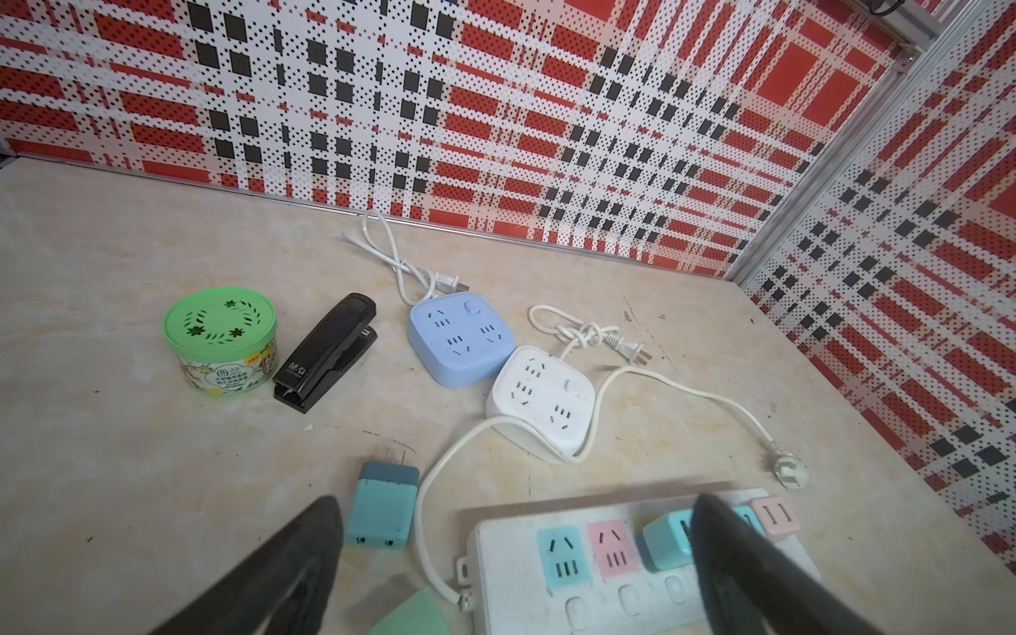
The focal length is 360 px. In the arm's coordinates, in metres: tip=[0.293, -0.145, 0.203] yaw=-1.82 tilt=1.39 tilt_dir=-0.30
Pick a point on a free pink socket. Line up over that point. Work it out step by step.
Free pink socket: pixel (615, 554)
Where the gripper would land: below the image
Offset right in the image ≈ 0.131 m
Offset up in the image ≈ 0.063 m
Image right, in the arm's axes = (cos(yaw), sin(yaw)) = (cos(-1.82), sin(-1.82)) = (-0.247, -0.969)
Image up, in the arm's axes = (-sin(yaw), cos(yaw)) = (0.969, -0.247)
Move = offset right · image right + offset up · image up = 0.131 · (-0.247, -0.969) + 0.063 · (0.969, -0.247) = (0.029, -0.142) m
New position = tip + move = (0.293, -0.145) + (0.029, -0.142) = (0.322, -0.287) m
Length of the move = √(0.029² + (-0.142)²) = 0.145 m
Lined up before moving (within 0.02 m)? 0.145 ≥ 0.02, so no
